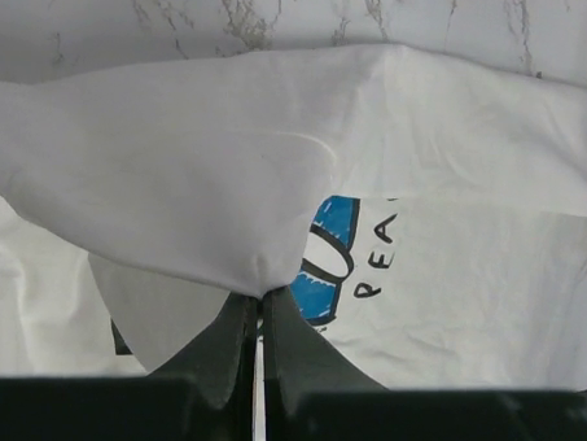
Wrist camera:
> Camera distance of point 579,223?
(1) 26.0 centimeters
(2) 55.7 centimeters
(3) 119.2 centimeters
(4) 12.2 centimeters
(2)
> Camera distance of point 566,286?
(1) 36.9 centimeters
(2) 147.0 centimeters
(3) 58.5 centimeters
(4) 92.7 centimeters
(3)
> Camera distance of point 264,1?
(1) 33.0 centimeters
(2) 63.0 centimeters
(1)
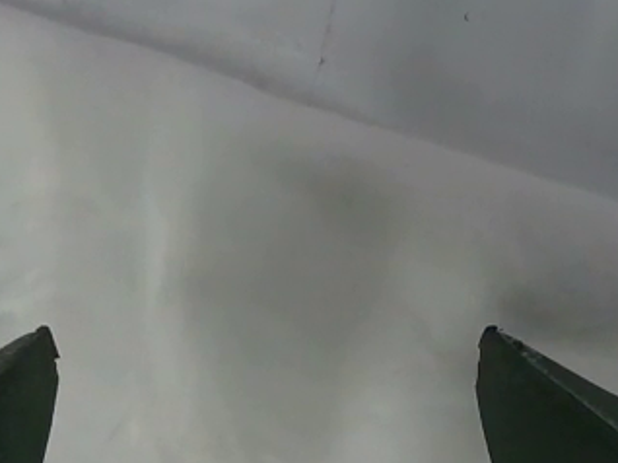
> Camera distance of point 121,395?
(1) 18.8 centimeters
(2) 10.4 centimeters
(1)
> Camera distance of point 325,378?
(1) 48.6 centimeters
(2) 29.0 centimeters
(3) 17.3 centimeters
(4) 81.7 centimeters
(3)
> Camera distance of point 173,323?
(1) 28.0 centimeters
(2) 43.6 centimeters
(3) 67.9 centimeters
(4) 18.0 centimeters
(4)
